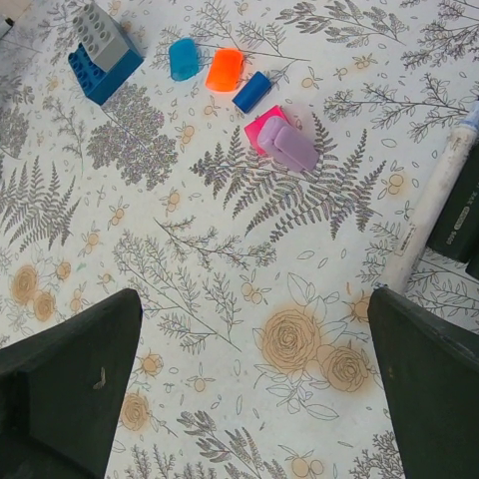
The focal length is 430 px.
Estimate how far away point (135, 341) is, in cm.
14.5
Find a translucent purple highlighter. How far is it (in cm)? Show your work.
Location: (282, 142)
Edges: (263, 126), (315, 167)
Span in the image = sqrt((315 - 263)^2 + (167 - 126)^2) = 66 px
Real span: about 4.7 cm
Distance from the camera = focal length * real span / span in the image = 430 * 4.7 / 66 = 30.6 cm
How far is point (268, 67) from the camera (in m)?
0.343
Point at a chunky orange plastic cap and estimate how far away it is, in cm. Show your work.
Location: (227, 64)
Edges: (218, 91), (232, 49)
Span in the image = sqrt((232 - 218)^2 + (91 - 49)^2) = 44 px
Real span: about 3.6 cm
Distance from the camera = focal length * real span / span in the image = 430 * 3.6 / 44 = 35.2 cm
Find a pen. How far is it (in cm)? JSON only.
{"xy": [400, 263], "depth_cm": 25.0}
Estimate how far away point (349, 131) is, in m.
0.298
